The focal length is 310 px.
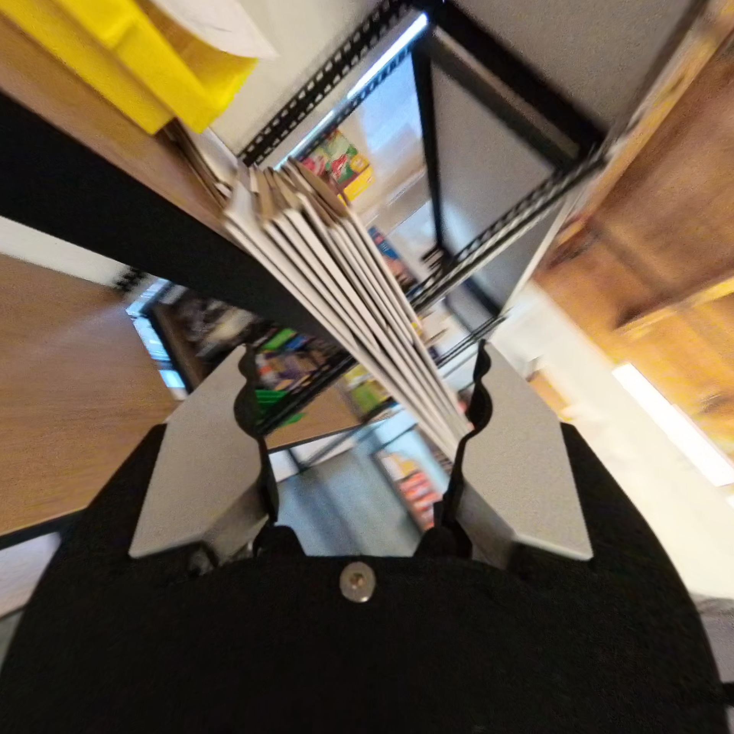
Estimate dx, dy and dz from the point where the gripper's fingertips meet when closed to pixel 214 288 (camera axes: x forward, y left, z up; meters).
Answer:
(0.119, 0.134, 0.055)

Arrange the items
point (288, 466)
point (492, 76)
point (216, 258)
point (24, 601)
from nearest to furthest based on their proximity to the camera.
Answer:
point (216, 258) → point (492, 76) → point (24, 601) → point (288, 466)

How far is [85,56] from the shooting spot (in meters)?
0.166

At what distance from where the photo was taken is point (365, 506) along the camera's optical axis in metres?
2.833

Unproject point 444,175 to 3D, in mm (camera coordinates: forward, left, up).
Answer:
(1313, -332, 817)

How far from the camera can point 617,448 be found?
357.9 centimetres

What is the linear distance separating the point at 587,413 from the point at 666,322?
1233 mm

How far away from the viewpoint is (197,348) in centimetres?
100.9

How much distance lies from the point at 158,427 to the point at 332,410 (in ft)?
5.486

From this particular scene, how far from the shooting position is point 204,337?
1004mm

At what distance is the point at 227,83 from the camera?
214 mm

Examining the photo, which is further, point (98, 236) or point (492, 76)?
point (492, 76)

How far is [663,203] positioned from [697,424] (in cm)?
246.5

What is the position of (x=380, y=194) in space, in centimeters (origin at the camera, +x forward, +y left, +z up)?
(129.2, -5.7, 72.4)

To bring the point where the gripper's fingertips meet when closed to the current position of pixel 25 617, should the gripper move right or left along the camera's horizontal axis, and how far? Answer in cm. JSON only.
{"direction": "left", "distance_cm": 5.5}

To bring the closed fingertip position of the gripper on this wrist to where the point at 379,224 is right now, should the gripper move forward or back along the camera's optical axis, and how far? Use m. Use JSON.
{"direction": "forward", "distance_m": 1.318}

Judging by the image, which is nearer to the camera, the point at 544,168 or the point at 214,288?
the point at 214,288

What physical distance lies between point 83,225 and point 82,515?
18.2cm

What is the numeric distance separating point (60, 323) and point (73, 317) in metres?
0.043

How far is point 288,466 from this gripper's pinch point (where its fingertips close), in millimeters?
2114

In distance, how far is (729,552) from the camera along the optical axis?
3123 mm

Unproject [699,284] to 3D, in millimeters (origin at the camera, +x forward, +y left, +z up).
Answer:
(2678, -2887, 713)

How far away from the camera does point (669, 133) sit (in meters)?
2.109

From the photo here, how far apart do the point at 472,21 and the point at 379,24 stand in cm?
22.0

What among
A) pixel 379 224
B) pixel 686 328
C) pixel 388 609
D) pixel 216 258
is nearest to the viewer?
pixel 388 609

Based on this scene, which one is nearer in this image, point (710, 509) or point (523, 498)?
point (523, 498)

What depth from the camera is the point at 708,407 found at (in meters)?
3.361
